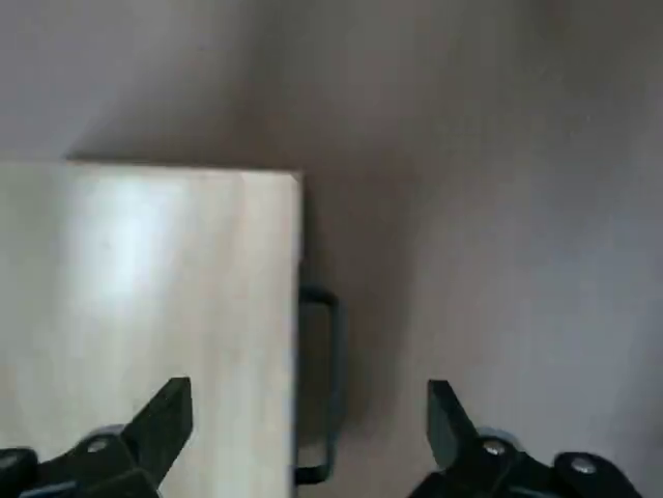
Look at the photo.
lateral move to align with the box-side drawer handle at <337, 383>:
0.3 inches to the right
axial distance tip to the box-side drawer handle at <337, 383>:
12.5 inches
